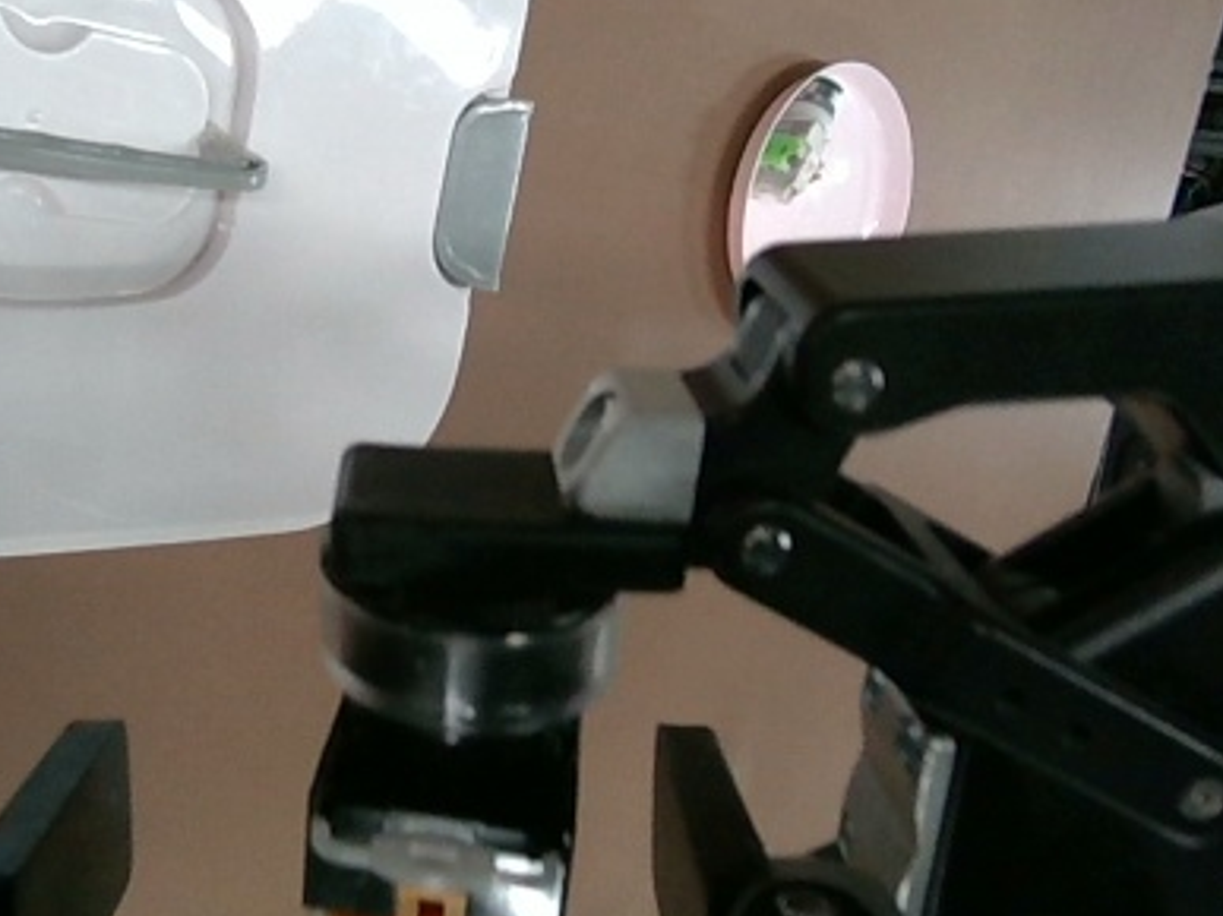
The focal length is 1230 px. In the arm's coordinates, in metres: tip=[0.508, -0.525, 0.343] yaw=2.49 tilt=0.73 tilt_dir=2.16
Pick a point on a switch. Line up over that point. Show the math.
Switch: at (440, 898)
Spot straight below the gripper: (388, 817)
Gap right in the picture ~ -0.003 m
Gap up in the picture ~ -0.002 m
Picture right, in the arm's axes = (cos(yaw), sin(yaw)) = (cos(2.49), sin(2.49)) = (-0.795, 0.606)
Picture up, in the arm's axes = (-sin(yaw), cos(yaw)) = (-0.606, -0.795)
Move = gap right * picture right + gap up * picture up = -0.003 * (-0.795, 0.606) + (-0.002) * (-0.606, -0.795) = (0.004, 0.000) m
Goal = tip + move = (0.508, -0.525) + (0.004, 0.000) = (0.512, -0.525) m
Length of the move = sqrt(0.004**2 + 0.000**2) = 0.004 m
Already lined up (within 0.02 m)? 0.004 < 0.02, so yes
